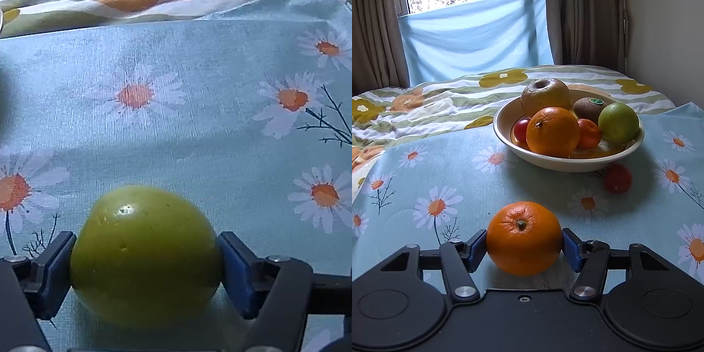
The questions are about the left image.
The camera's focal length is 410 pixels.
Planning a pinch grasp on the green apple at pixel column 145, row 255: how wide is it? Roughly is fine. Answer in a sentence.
It measures about 5 cm.
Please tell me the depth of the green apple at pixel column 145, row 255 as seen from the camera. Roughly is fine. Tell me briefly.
Roughly 11 cm.
